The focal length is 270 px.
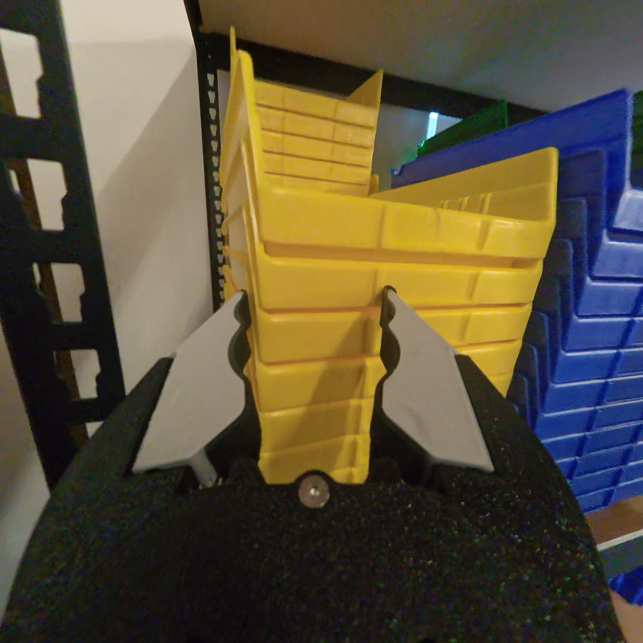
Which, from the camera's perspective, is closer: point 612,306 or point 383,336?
point 383,336

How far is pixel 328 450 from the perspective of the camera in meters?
0.166

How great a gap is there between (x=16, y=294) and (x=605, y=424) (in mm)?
391

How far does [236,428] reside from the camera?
0.068 m

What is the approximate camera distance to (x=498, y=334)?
194 mm

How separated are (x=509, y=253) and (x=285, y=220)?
147 mm

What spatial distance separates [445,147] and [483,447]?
70.9cm

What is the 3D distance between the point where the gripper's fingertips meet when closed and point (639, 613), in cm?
111.2

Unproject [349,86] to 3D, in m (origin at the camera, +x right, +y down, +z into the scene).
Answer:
(0.064, -0.538, 0.618)

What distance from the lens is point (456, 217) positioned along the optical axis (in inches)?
5.94

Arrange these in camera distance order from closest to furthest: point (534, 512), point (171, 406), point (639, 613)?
1. point (534, 512)
2. point (171, 406)
3. point (639, 613)

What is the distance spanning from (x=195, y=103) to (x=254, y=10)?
8.12 inches

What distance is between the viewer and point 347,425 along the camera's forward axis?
16.6 cm

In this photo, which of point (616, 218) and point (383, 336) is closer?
point (383, 336)

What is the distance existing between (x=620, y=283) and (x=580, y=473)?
0.592ft

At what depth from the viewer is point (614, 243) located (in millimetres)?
175

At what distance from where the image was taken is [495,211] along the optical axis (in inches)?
8.42

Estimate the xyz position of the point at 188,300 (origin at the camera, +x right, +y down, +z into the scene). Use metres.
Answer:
(-0.350, -0.054, 0.709)

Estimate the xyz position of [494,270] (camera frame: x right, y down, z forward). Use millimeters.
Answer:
(112, -33, 176)

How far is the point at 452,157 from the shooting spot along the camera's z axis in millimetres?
295

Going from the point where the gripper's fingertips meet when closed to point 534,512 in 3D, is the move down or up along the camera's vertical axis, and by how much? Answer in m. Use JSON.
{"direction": "down", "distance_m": 0.052}

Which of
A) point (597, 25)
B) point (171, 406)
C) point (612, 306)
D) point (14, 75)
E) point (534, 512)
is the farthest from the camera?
point (14, 75)

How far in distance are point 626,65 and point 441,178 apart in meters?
0.735

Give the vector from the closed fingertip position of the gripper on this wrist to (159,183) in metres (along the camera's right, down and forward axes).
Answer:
(-0.368, -0.300, 0.461)

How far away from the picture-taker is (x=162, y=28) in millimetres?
534

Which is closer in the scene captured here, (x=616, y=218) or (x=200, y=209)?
(x=616, y=218)

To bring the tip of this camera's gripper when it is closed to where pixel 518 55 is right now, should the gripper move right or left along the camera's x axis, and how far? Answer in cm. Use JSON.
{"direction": "right", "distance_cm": 40.2}
